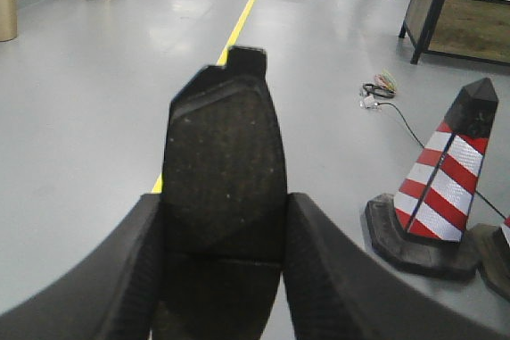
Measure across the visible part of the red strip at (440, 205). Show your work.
True span: about 17.4 cm
Edge pixels: (426, 195), (465, 224)
Apparent span = sqrt((465 - 426)^2 + (224 - 195)^2) = 49 px
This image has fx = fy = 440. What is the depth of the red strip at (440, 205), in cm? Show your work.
Depth = focal length * true span / apparent span = 440 * 17.4 / 49 = 156.2 cm
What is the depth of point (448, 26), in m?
3.140
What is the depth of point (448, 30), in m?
3.152
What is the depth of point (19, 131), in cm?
202.4
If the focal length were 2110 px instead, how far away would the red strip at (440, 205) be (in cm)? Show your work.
Depth = focal length * true span / apparent span = 2110 * 17.4 / 49 = 749.3 cm
